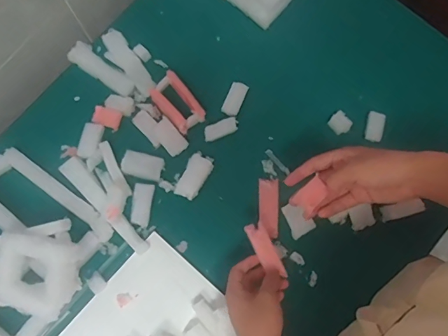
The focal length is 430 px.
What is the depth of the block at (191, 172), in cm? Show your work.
Endpoints: (199, 152), (177, 195)
Actual size ≈ 7.2 cm
Size in the image = √((199 − 177)² + (195 − 152)²) = 48 px
Depth = focal length × actual size ÷ size in the image = 430 × 7.2 ÷ 48 = 64.5 cm
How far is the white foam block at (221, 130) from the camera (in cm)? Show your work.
Endpoints: (204, 135), (237, 122)
Actual size ≈ 5.4 cm
Size in the image = √((237 − 204)² + (135 − 122)²) = 35 px
Depth = focal length × actual size ÷ size in the image = 430 × 5.4 ÷ 35 = 66.3 cm
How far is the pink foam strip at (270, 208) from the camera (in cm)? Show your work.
Endpoints: (271, 179), (271, 239)
Actual size ≈ 8.7 cm
Size in the image = 239 − 179 = 60 px
Depth = focal length × actual size ÷ size in the image = 430 × 8.7 ÷ 60 = 62.3 cm
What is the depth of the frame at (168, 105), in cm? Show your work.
Endpoints: (165, 76), (203, 121)
Actual size ≈ 8.9 cm
Size in the image = √((203 − 165)² + (121 − 76)²) = 59 px
Depth = focal length × actual size ÷ size in the image = 430 × 8.9 ÷ 59 = 64.9 cm
